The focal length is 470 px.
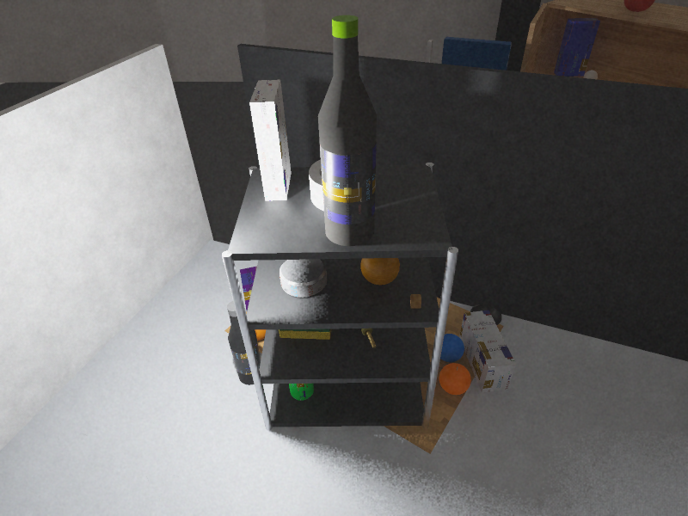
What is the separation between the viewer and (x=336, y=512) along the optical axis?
86.8 cm

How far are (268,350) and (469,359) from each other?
481mm

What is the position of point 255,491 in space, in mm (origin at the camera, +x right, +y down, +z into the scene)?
(-169, 447, 900)

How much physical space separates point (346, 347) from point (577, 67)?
1359 millimetres

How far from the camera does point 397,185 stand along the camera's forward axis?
2.708 ft

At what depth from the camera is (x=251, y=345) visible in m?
0.820

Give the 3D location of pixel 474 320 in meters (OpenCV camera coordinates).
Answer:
(0.304, 0.145, 1.095)

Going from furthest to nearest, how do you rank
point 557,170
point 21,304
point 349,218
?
point 557,170
point 21,304
point 349,218

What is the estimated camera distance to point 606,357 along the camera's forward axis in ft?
3.666

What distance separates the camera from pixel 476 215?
1.485 m

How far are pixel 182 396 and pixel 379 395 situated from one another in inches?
17.53

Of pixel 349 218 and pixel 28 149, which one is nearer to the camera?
pixel 349 218

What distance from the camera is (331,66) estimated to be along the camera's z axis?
4.482 ft

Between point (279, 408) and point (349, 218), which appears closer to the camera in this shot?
point (349, 218)

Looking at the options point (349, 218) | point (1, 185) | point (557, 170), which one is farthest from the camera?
point (557, 170)

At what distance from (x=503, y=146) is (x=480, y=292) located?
0.564 m

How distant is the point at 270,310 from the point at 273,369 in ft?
0.513

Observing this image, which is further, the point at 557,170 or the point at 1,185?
the point at 557,170

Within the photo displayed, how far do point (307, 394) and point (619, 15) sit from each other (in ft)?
4.608

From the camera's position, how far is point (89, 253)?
1.074 meters

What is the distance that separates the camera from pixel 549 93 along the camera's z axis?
3.895 feet

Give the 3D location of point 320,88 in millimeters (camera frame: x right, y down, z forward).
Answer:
(-72, -514, 1422)

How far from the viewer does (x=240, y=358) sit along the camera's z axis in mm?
1021
